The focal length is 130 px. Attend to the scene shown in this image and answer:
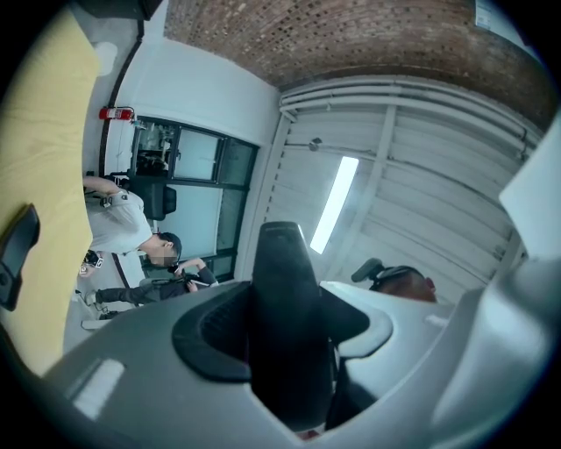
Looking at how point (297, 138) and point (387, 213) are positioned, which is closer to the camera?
point (387, 213)

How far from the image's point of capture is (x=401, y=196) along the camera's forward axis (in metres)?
1.20

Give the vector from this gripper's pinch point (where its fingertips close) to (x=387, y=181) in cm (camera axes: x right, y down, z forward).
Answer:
(127.4, -49.5, 119.5)

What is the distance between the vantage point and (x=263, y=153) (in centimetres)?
248.0

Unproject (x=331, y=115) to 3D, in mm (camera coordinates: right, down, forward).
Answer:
(812, -1669, 1729)

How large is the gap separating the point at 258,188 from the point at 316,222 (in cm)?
136.3

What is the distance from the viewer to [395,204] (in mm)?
1257

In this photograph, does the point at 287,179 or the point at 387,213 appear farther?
the point at 287,179

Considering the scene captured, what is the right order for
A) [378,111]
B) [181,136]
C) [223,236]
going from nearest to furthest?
1. [378,111]
2. [181,136]
3. [223,236]

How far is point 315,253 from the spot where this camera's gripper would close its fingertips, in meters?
2.09

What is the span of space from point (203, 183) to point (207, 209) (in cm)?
52.5

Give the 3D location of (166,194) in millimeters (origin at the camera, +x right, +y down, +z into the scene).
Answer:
(-1532, -323, 1407)

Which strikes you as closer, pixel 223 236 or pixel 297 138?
pixel 297 138

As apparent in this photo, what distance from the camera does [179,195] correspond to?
1925mm

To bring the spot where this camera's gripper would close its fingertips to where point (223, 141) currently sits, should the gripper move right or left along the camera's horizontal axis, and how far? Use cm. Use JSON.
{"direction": "left", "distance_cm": 105.3}

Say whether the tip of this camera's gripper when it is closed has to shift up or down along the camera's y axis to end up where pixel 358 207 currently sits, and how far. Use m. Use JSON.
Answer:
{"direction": "up", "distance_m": 0.183}

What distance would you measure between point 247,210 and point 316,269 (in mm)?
1894

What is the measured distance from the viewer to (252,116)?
1891 millimetres

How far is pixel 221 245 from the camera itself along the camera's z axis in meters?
2.99

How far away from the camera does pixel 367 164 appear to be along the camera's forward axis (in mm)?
1471

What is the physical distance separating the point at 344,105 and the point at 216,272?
14.671 feet

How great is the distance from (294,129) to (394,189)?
80.93 inches

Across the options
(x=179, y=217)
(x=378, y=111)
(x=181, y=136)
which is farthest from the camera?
(x=179, y=217)

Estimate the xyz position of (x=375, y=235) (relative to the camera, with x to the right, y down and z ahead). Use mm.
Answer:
(1170, 211, 1429)

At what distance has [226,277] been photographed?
134.34 inches

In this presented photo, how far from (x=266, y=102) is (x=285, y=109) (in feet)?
1.29

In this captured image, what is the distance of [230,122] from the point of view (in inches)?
68.08
